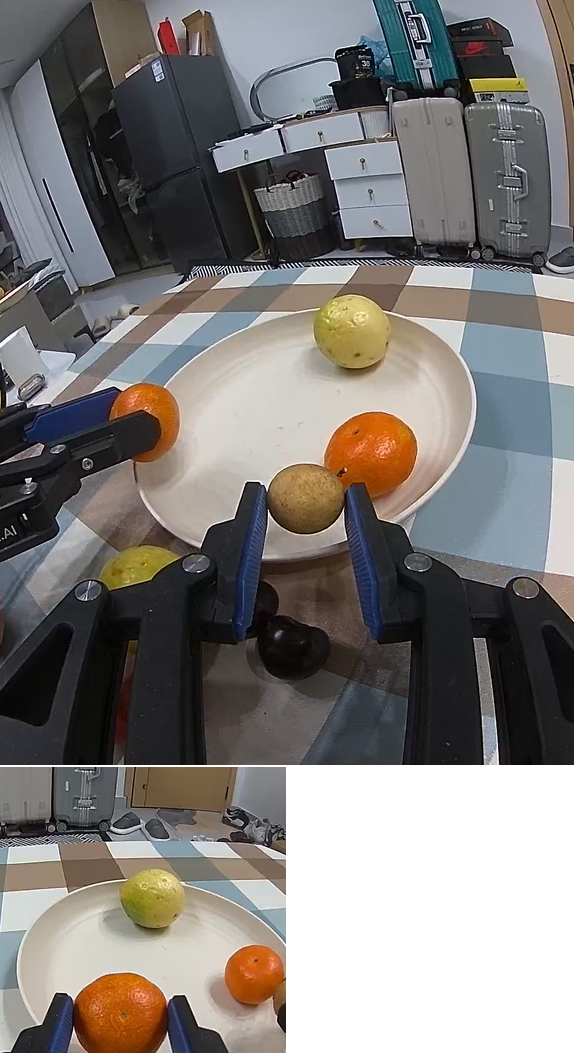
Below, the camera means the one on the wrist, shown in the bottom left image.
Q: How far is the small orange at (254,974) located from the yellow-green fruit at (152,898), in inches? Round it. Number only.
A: 4
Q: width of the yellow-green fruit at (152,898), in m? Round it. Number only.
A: 0.06
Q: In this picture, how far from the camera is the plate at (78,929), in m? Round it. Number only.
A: 0.27
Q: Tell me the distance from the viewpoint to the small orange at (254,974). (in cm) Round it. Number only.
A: 21
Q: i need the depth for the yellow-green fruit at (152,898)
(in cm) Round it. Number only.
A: 26
